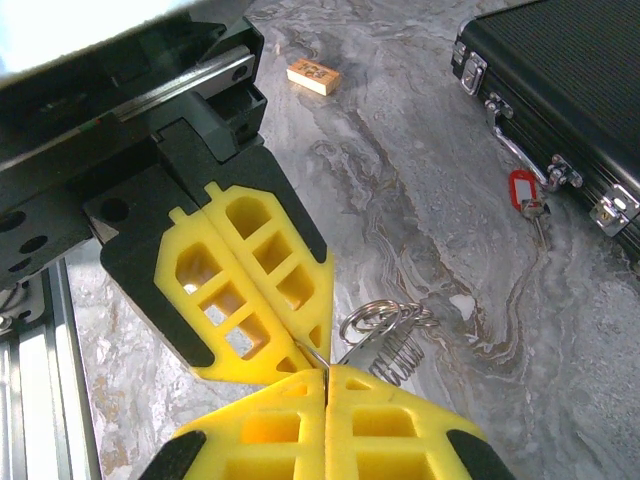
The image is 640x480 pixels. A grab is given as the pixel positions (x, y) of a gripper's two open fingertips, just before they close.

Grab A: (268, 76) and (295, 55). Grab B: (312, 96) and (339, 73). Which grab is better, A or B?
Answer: B

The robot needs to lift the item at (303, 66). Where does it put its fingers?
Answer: [[289, 91], [337, 68]]

